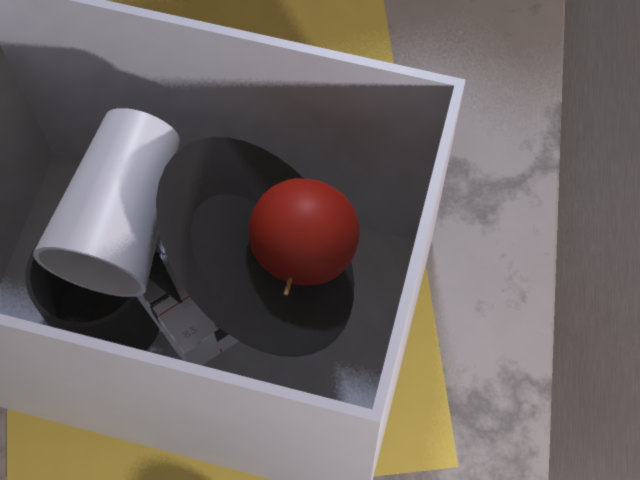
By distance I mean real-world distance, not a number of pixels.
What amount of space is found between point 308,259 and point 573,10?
1.539m

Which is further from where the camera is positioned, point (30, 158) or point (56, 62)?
point (30, 158)

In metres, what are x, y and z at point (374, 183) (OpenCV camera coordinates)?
(0.037, -0.038, 0.736)

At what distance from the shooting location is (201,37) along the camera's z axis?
62.7cm

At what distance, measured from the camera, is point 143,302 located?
0.674 m

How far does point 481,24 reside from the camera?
2.895 feet

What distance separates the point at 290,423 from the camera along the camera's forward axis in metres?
0.577

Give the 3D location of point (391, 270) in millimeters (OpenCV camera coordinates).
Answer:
(52, 22, 793)

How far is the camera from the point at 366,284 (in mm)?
788

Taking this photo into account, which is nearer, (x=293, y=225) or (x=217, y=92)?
(x=293, y=225)

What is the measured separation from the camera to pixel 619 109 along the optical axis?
1923 millimetres

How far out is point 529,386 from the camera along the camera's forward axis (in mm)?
760

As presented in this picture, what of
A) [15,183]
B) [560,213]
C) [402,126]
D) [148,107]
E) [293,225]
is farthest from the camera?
[560,213]

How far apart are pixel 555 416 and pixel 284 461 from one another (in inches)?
43.77

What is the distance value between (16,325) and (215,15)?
0.413 meters

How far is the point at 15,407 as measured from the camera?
0.744 metres

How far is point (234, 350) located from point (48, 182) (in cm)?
19.7
